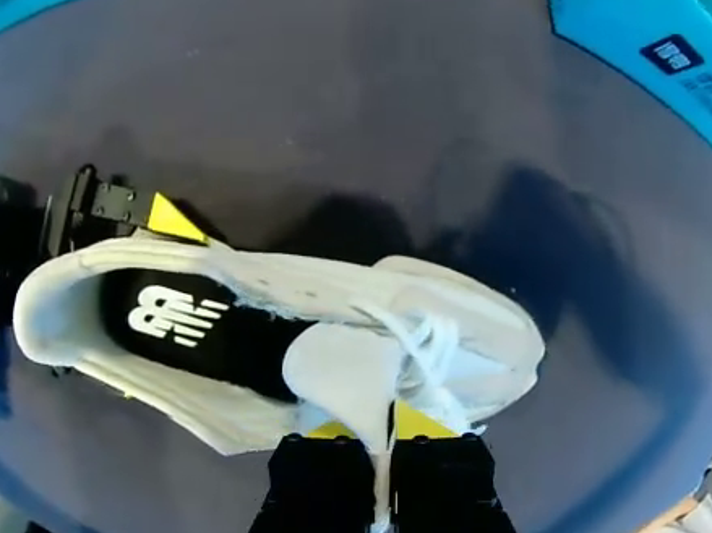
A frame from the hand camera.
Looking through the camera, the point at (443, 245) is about 8.9 inches away.
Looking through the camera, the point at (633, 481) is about 11.1 inches away.
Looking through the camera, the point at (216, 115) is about 8.0 inches away.
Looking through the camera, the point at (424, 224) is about 8.8 inches away.
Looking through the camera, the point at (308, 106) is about 8.3 inches away.
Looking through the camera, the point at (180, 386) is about 6.0 inches away.
